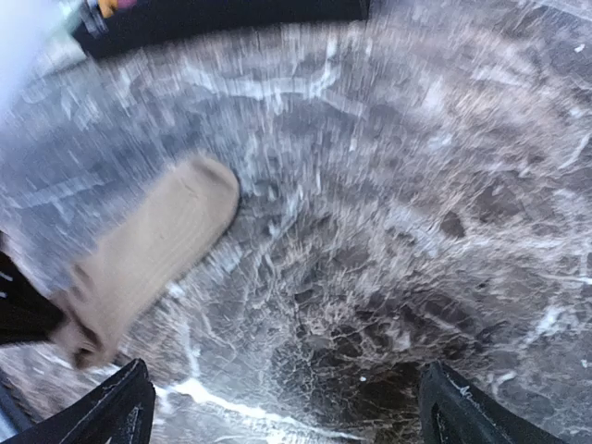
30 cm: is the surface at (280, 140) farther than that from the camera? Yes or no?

No

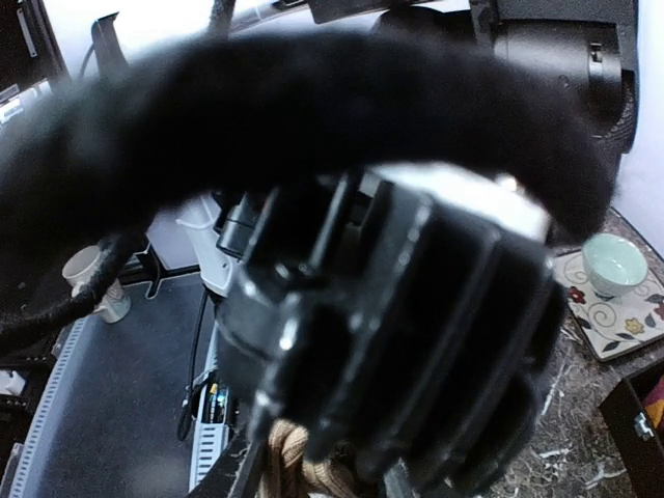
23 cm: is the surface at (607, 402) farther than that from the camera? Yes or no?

Yes

